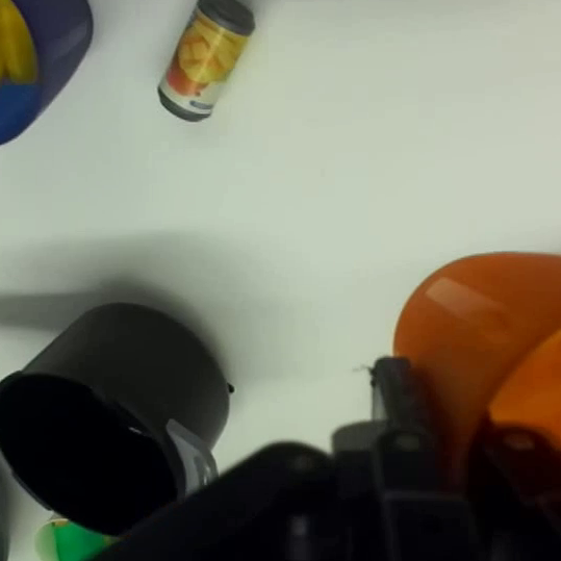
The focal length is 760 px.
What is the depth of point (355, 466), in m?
0.128
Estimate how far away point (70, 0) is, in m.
0.339
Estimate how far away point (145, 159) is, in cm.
39.8
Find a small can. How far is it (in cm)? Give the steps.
Location: (220, 27)
Endpoints: (178, 43), (231, 70)
Size in the image = sqrt((231 - 178)^2 + (70 - 43)^2) = 59 px
Physical size ≈ 2.6 cm
Distance = focal length * physical size / size in the image = 760 * 2.6 / 59 = 33.5 cm
